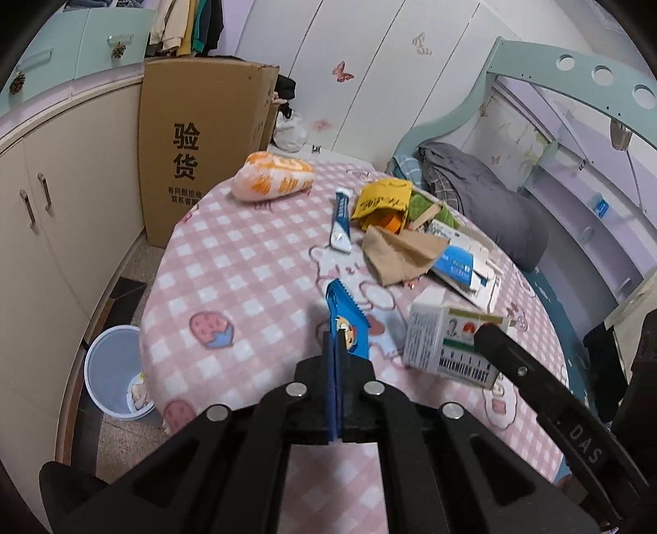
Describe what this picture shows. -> A black gripper holds a blue packet over a table with a pink checked cover, scattered with packets, a tube and a small box, in a room with white cabinets, a large cardboard box and a pale green bed frame.
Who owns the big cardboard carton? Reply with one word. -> Unknown
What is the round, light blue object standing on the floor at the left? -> A small trash bin
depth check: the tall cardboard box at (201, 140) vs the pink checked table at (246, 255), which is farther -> The tall cardboard box
